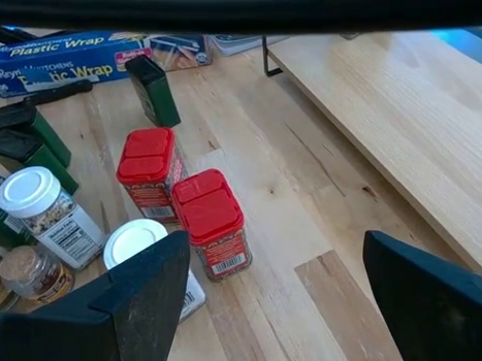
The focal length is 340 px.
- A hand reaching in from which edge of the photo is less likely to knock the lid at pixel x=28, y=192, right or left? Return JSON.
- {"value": "right"}
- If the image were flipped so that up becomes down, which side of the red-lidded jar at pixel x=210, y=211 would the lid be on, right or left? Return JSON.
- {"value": "left"}
